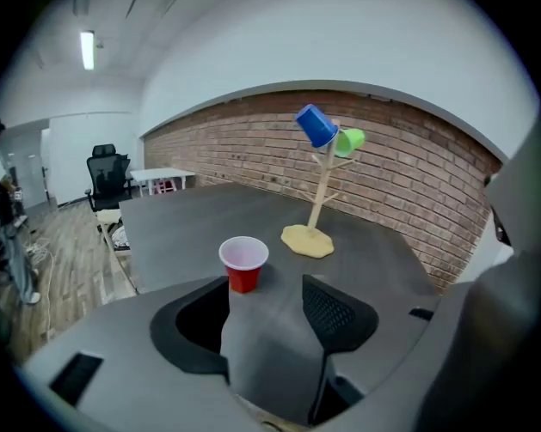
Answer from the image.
- Estimate the camera's range to the spot at column 298, row 280. A rough figure will do.
- about 25 centimetres
- what is distance of the spot at column 273, row 230 to the camera
A rough figure will do.
- about 42 centimetres
- Find the depth of the spot at column 211, row 105. A rough figure will do.
- about 89 centimetres
